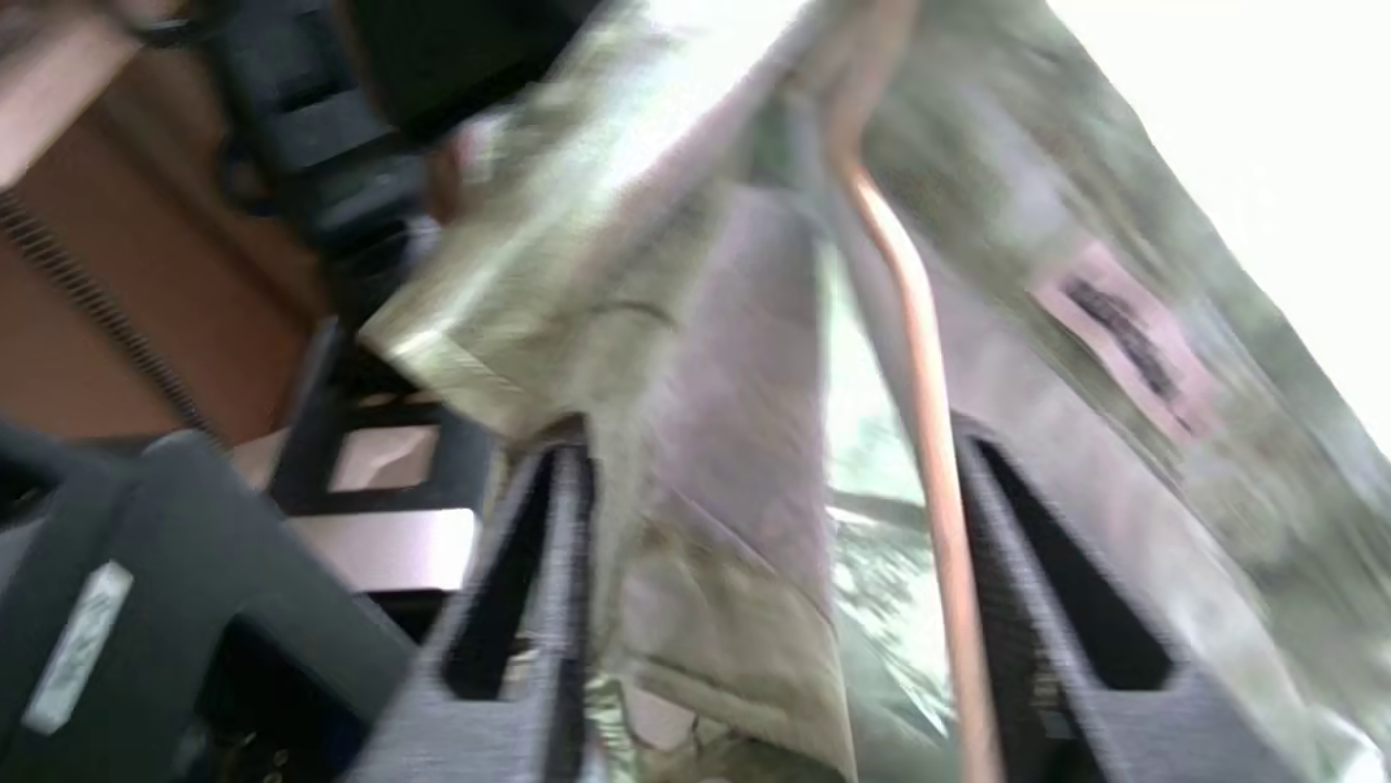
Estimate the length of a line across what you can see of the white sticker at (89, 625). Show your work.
Physical size: about 4.4 cm
Endpoints: (39, 732), (118, 565)
Size in the image = sqrt((118 - 39)^2 + (732 - 565)^2) = 185 px
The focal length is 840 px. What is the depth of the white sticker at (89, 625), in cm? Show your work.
Depth = focal length * physical size / size in the image = 840 * 4.4 / 185 = 20.0 cm
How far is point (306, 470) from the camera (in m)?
0.56
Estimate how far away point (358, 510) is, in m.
0.53
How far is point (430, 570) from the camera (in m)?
0.47
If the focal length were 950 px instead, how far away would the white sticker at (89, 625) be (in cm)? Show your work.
Depth = focal length * physical size / size in the image = 950 * 4.4 / 185 = 22.6 cm
